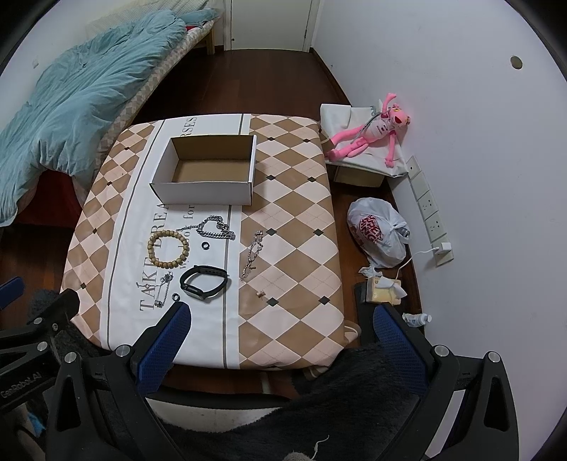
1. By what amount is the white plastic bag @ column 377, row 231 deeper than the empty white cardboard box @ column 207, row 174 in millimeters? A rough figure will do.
That's about 293 mm.
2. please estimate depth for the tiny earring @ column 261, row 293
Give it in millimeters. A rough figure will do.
Roughly 333 mm.
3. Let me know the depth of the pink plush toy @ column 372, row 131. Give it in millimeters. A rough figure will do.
I'd estimate 797 mm.
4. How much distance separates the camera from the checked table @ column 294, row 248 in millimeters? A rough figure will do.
Looks like 372 mm.
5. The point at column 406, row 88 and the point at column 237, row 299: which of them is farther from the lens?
The farther one is the point at column 406, row 88.
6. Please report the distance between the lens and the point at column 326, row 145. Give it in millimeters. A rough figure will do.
Looks like 638 mm.
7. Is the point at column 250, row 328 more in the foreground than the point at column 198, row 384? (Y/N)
Y.
